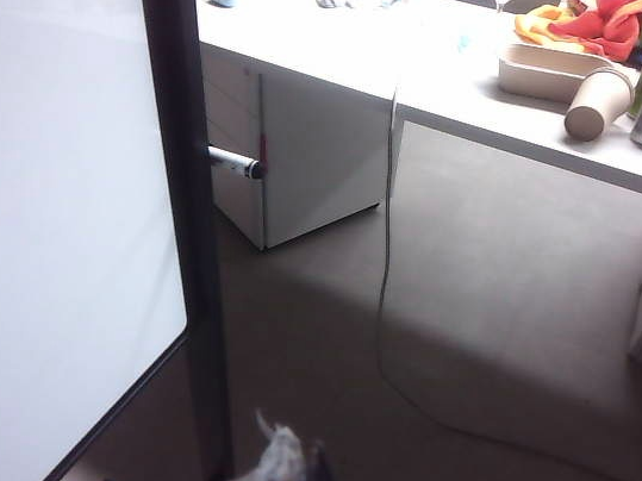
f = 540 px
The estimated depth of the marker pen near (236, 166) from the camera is 46.6 centimeters.
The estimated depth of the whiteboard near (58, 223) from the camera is 36.0 centimeters.
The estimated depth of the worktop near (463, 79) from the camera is 87.8 centimeters.
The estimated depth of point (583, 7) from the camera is 99.7 centimeters.
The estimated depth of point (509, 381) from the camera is 133.7 centimeters.
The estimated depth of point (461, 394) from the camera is 129.9 centimeters.
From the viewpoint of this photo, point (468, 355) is 139.5 centimeters away.
